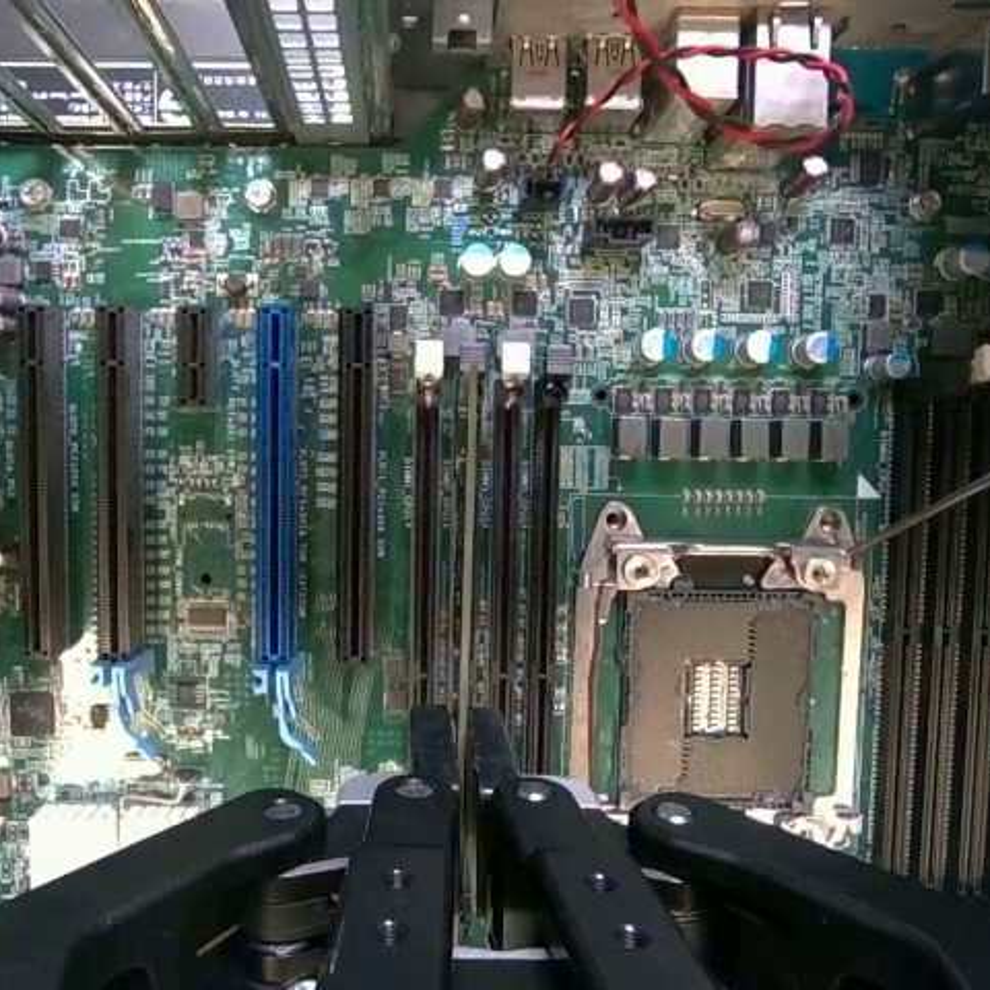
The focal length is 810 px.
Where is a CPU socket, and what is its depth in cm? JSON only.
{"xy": [724, 694], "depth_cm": 21.5}
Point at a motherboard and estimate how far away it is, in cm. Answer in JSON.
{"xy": [209, 599], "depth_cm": 21.7}
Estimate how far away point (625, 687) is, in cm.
21.5
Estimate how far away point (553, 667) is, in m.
0.213
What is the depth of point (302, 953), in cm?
10.0
